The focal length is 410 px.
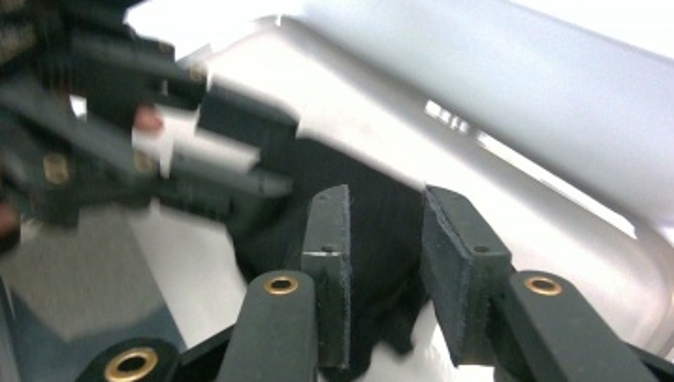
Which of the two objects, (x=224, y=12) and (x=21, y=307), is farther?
(x=224, y=12)

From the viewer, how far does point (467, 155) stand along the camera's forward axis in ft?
0.664

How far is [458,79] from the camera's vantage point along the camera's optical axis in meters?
0.199

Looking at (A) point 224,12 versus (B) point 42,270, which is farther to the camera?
(A) point 224,12

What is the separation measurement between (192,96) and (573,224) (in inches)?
6.71

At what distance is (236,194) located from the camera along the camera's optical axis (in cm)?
12.3

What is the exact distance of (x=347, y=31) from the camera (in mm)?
258

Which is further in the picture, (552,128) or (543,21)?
(552,128)

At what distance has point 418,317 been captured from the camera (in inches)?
6.05

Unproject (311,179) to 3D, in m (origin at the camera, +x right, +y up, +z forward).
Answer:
(-0.010, 0.005, 0.167)

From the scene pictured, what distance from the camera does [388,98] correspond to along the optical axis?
0.783 feet

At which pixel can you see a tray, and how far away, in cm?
[612,251], 15.9 cm

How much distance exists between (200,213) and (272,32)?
0.701 ft

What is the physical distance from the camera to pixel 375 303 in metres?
0.123

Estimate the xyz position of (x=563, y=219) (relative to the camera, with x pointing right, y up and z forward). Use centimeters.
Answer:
(9.7, -1.2, 17.2)

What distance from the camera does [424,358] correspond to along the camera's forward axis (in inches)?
5.83

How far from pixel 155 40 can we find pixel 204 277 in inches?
4.16

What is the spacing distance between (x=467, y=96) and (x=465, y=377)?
0.423 ft
